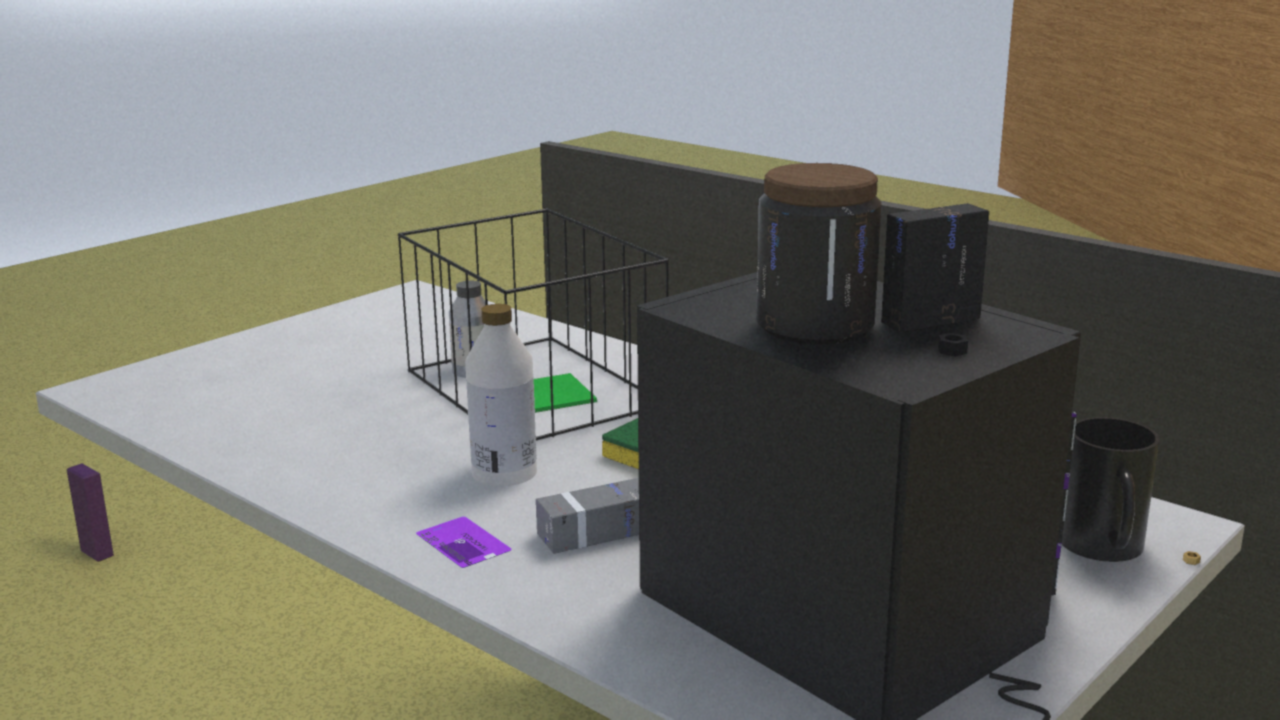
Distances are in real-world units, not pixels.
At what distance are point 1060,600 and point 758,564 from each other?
29.3cm

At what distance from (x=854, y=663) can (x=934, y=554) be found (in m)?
0.103

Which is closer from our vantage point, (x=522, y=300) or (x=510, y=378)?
(x=510, y=378)

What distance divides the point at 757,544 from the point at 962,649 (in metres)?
0.171

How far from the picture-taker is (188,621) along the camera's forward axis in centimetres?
273.9

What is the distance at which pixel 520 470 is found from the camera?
53.54 inches

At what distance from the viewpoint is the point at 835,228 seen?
0.952m

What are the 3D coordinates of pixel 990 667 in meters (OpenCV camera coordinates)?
(0.271, 0.238, 1.042)

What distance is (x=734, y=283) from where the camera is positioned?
3.704 feet

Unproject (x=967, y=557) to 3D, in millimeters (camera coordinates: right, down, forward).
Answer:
(238, 143, 975)

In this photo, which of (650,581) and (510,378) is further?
(510,378)

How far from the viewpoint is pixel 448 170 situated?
6606mm

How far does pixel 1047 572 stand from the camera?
3.482ft

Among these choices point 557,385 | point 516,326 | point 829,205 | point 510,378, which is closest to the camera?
point 829,205

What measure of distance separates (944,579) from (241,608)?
213.0 centimetres

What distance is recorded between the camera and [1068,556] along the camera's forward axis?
3.983 feet

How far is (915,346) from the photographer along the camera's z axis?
3.227ft
